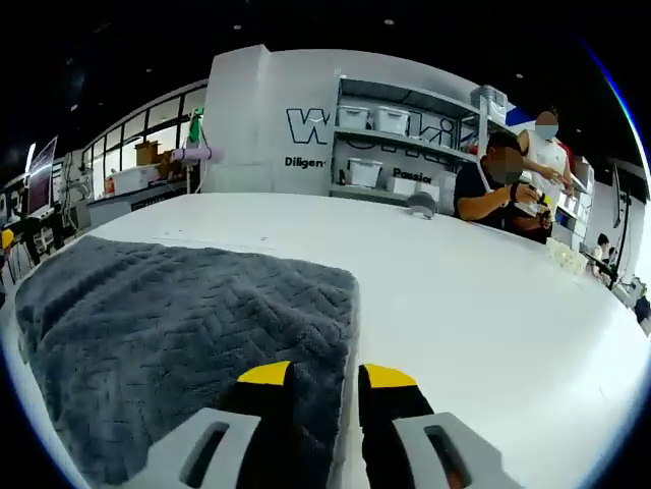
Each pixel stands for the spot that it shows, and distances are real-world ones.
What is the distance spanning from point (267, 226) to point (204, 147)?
2.14 meters

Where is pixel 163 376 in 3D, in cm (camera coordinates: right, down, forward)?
(-11.2, 7.8, 9.9)

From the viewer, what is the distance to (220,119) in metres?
1.93

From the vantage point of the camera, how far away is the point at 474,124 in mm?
1775

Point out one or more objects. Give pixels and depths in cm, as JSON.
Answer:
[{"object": "towel", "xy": [173, 326], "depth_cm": 14.4}]

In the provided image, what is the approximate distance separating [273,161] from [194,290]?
2.49 meters

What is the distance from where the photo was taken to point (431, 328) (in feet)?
0.60

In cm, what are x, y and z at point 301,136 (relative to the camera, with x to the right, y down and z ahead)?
(-28.9, -147.2, 217.2)

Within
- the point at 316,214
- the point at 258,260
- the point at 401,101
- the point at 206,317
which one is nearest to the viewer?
the point at 206,317

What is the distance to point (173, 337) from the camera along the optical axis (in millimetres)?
134

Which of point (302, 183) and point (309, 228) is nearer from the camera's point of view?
point (309, 228)

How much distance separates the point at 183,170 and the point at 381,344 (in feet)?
9.72

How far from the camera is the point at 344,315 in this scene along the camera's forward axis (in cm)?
18.3

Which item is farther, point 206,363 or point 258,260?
point 258,260

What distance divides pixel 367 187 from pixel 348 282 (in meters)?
1.86

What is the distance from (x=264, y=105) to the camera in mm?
1967

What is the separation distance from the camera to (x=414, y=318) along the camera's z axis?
198 mm

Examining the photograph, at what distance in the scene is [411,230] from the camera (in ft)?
1.67
